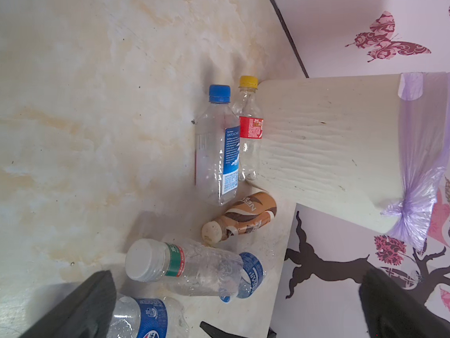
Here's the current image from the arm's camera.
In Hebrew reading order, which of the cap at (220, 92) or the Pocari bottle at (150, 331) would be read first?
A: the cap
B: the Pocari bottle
A: the cap
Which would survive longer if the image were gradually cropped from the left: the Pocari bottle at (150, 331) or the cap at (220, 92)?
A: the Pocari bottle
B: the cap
B: the cap
